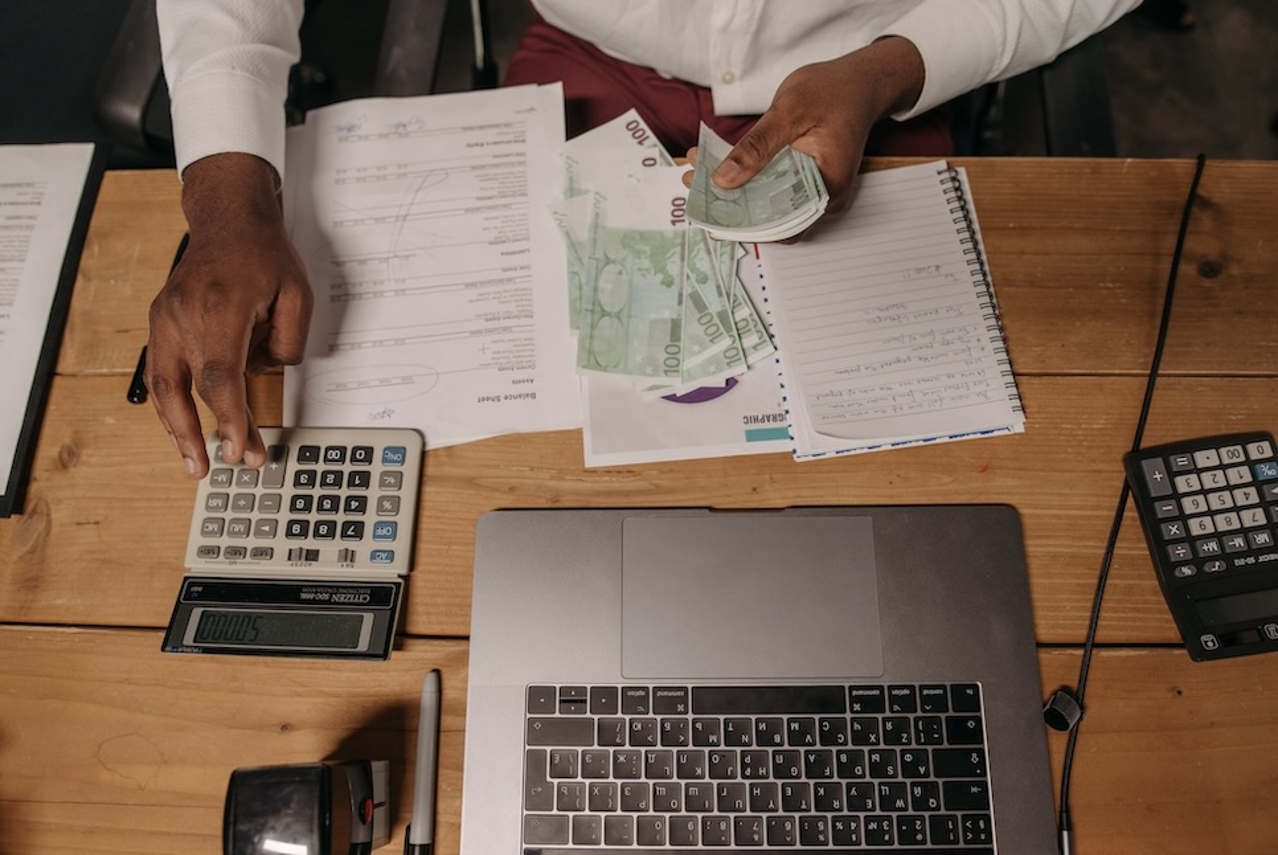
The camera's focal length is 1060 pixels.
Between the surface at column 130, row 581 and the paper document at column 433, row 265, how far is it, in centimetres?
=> 29.5 cm
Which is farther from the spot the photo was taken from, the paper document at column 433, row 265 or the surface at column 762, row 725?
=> the paper document at column 433, row 265
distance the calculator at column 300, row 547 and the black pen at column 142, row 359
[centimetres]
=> 18.9 cm
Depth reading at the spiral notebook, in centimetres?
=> 73.3 cm
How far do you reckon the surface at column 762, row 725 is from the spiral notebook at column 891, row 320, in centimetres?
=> 28.6 cm
